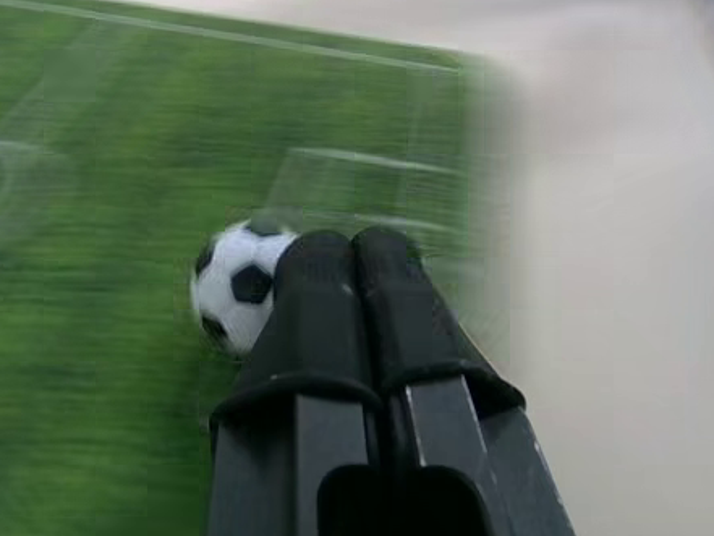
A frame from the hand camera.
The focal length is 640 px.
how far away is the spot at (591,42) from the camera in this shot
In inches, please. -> 8.4 in
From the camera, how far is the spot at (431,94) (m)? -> 0.184 m
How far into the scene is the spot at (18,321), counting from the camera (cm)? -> 11.9 cm
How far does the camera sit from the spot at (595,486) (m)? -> 0.106 m
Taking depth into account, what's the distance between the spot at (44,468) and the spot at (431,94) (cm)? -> 13.8 cm
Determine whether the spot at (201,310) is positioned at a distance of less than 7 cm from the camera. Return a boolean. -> False
